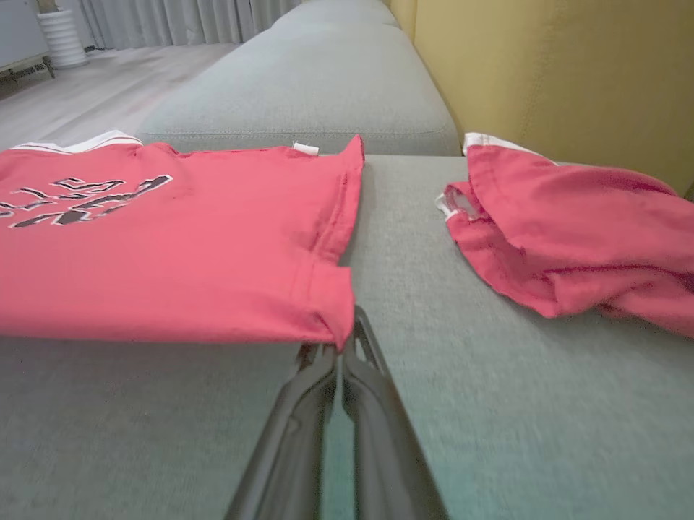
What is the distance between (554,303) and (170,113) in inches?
24.90

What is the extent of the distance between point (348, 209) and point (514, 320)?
0.404 ft

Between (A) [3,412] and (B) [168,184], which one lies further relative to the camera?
(B) [168,184]

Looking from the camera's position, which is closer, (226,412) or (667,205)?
(226,412)

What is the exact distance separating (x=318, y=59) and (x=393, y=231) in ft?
2.24

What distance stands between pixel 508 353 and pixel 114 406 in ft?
0.63

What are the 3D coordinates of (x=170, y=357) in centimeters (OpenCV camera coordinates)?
(-8.9, 4.9, 17.3)

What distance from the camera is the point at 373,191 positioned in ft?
1.01

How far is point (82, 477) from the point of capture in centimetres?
13.3

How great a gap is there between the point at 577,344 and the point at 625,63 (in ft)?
1.35

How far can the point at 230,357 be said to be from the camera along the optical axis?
6.82 inches

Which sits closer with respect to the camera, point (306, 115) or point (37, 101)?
point (306, 115)

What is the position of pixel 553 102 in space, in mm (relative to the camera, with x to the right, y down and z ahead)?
(259, -198, 464)

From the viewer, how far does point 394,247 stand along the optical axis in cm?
24.4

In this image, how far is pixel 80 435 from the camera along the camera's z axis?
0.14 m

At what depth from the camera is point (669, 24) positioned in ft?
1.30

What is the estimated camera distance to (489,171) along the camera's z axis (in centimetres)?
26.2

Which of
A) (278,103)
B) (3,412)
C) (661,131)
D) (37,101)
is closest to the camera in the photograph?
(3,412)

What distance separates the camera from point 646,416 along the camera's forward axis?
158 millimetres

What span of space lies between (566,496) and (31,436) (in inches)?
8.97

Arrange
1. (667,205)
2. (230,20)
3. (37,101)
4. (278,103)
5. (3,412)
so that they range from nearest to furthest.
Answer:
1. (3,412)
2. (667,205)
3. (278,103)
4. (37,101)
5. (230,20)

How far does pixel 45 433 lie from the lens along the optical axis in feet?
0.47

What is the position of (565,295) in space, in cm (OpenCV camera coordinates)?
(11.0, 1.8, 18.1)
